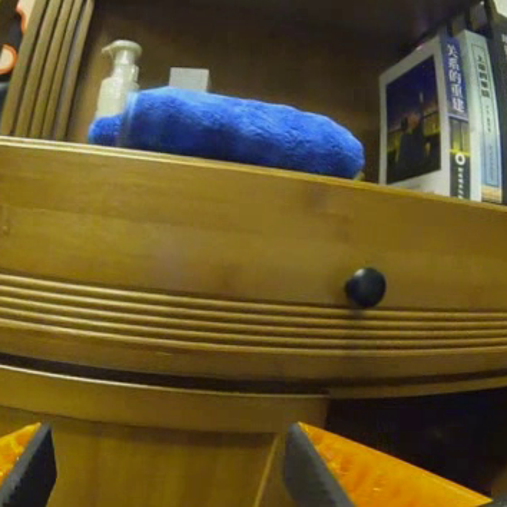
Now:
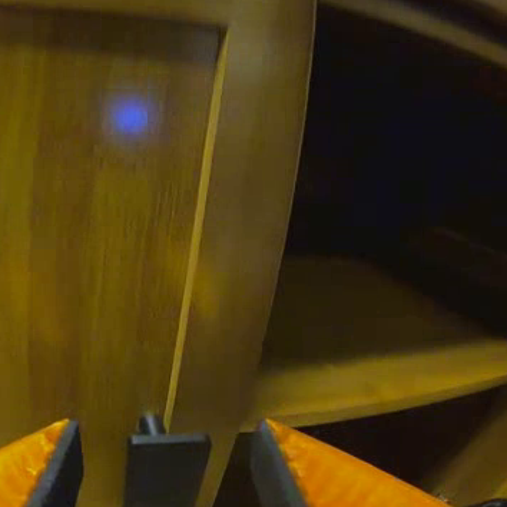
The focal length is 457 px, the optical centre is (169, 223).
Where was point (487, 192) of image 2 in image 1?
[469, 409]
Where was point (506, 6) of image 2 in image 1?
[455, 367]
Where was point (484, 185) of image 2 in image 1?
[467, 403]
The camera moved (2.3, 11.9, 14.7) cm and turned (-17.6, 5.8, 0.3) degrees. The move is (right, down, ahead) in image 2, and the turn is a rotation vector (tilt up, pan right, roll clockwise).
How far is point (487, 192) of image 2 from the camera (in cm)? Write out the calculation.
Same point in image 1: (469, 409)
Lens distortion: too large to triangulate
Depth by eye ≈ 29.2 cm
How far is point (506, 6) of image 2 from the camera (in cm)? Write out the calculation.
Same point in image 1: (455, 367)
Lens distortion: too large to triangulate
Depth by eye ≈ 12.2 cm
